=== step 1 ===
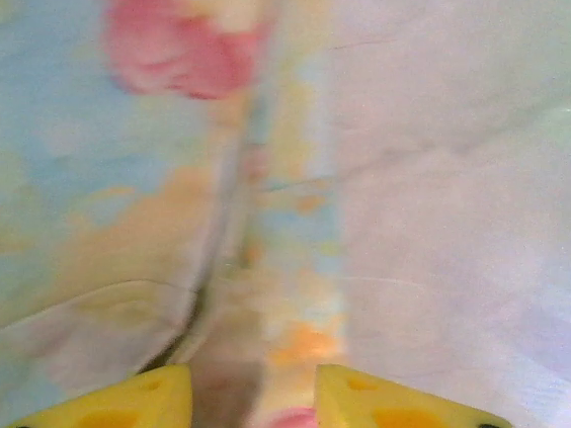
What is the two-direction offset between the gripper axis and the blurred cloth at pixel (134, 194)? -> Left 0.032 metres, up 0.035 metres
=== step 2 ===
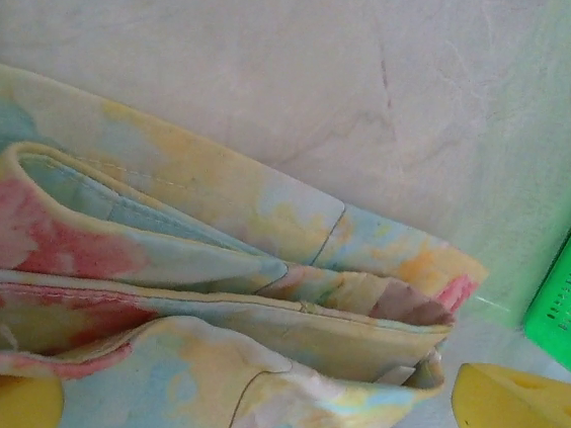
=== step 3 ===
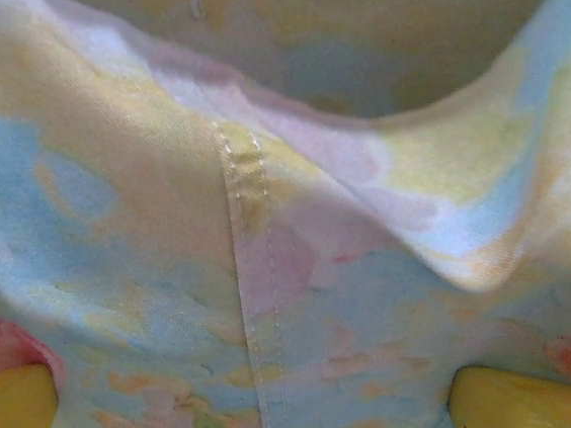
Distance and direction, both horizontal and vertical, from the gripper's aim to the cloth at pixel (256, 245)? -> Right 0.000 metres, up 0.038 metres
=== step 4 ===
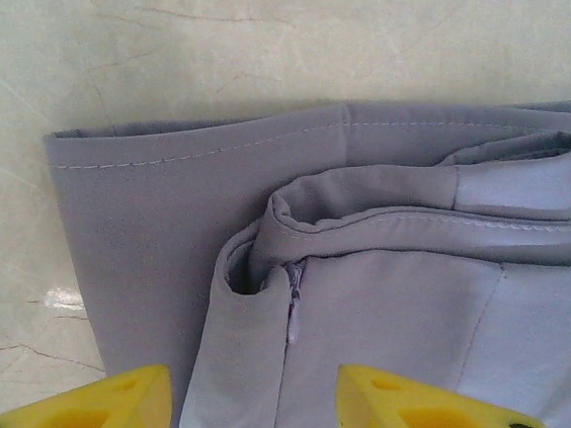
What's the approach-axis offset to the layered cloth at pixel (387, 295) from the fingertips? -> Around 0.047 metres
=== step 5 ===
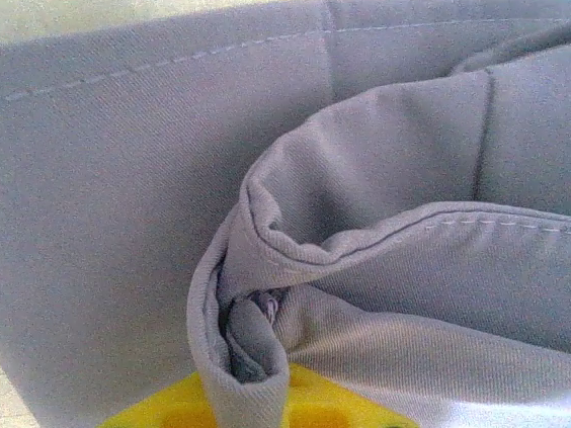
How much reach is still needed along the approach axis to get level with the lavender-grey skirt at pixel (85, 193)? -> Around 0.013 metres
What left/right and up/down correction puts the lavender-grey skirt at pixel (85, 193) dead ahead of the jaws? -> Left 0.036 metres, up 0.043 metres
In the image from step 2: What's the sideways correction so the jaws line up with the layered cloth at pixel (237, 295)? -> Left 0.004 metres
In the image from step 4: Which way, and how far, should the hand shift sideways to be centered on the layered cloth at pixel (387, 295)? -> Right 0.048 metres
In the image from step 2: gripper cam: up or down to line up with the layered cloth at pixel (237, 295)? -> Up
